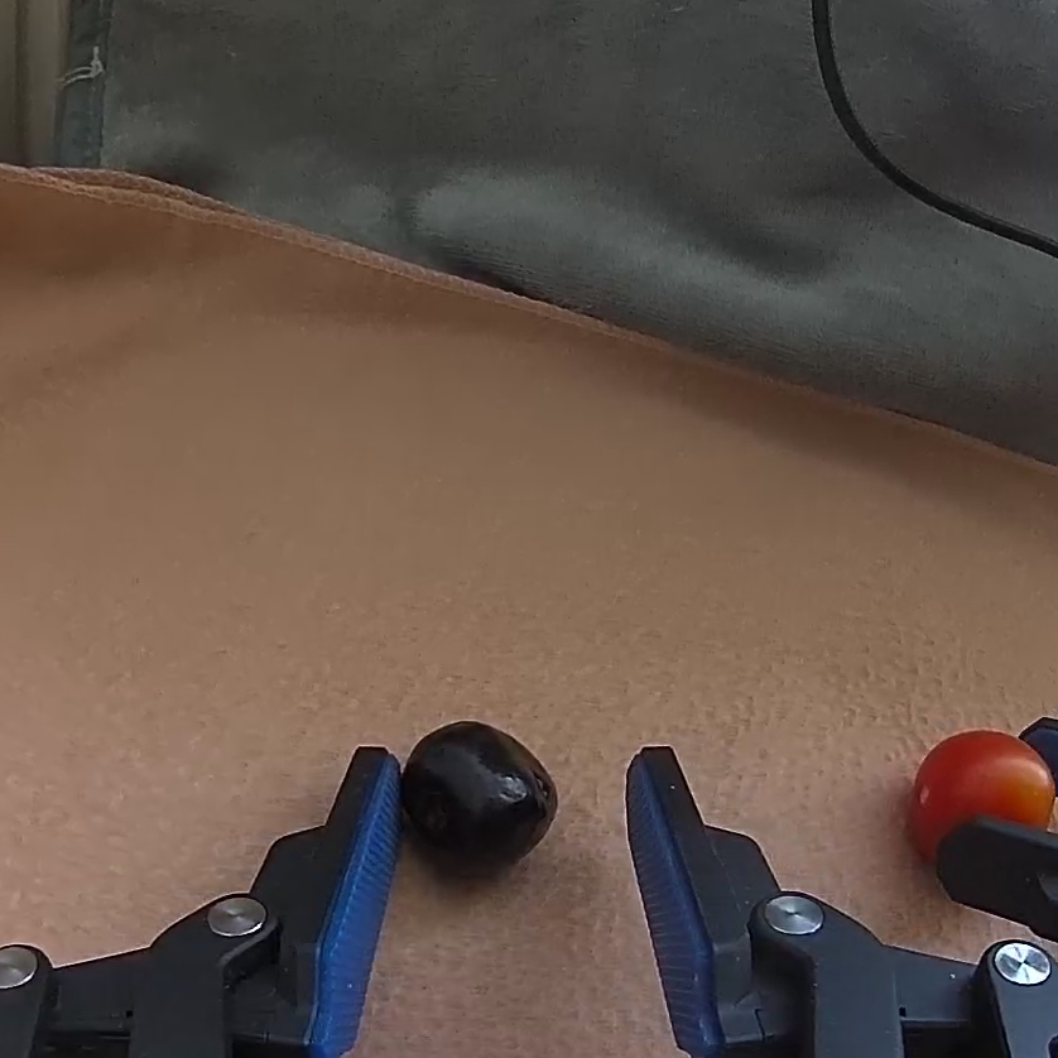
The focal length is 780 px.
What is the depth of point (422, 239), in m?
0.206
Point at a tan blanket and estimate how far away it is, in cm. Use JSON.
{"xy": [154, 501], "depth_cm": 15.0}
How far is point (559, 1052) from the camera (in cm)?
10.5
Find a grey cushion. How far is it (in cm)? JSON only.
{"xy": [456, 0], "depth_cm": 15.9}
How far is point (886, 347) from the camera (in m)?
0.202
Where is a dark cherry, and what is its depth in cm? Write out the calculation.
Position in the image: (477, 792)
Edge pixels: (417, 742), (528, 853)
Apparent size = sqrt((528 - 417)^2 + (853 - 742)^2) = 157 px
True size: about 2.5 cm
Distance = focal length * true size / apparent size = 780 * 2.5 / 157 = 12.4 cm
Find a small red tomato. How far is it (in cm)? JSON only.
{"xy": [982, 769], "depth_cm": 13.4}
